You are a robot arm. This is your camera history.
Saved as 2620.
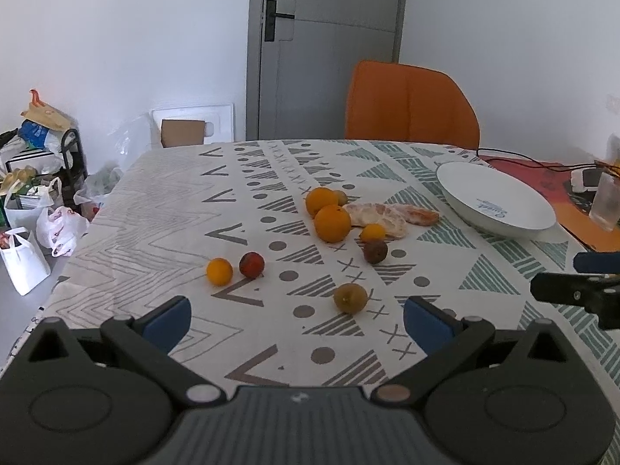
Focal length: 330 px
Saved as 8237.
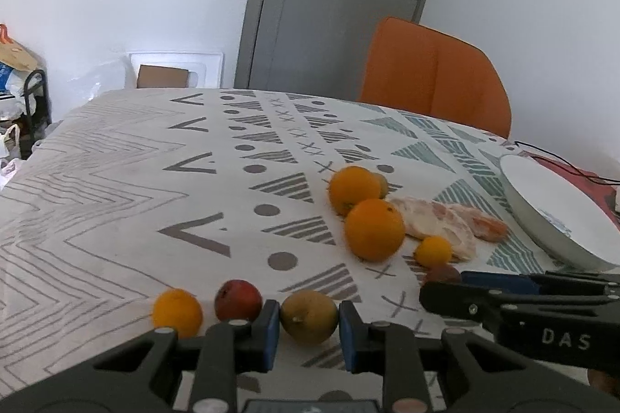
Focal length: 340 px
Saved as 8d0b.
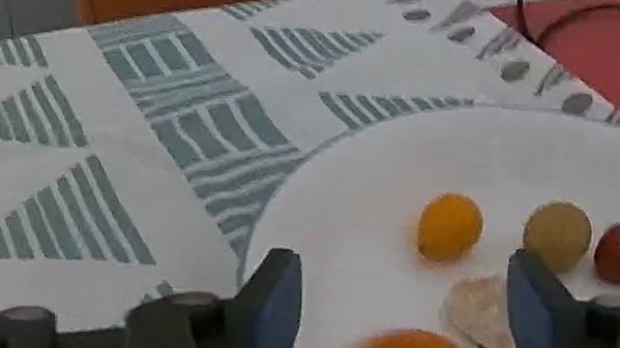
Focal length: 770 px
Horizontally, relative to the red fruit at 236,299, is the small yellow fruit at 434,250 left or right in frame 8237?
Right.

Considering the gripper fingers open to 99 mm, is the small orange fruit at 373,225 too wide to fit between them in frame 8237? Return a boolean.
False

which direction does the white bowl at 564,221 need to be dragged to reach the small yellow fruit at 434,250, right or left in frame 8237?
Left.

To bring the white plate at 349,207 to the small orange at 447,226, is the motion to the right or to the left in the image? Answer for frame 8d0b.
Right.

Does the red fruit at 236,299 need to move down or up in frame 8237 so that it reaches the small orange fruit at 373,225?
Up.

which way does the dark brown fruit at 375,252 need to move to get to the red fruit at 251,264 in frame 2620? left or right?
Left.

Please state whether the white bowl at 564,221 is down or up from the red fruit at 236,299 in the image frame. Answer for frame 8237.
Up.

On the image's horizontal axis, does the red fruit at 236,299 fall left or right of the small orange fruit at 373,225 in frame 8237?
Left.

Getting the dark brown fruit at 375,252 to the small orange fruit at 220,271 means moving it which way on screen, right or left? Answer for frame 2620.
Left.

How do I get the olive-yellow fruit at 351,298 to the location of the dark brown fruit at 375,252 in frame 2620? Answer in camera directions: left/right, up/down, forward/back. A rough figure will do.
Right: 34 mm; up: 33 mm; forward: 58 mm.

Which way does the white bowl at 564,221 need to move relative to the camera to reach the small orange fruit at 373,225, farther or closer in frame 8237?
Closer.

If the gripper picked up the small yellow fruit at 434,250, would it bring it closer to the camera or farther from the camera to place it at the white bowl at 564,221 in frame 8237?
Farther.

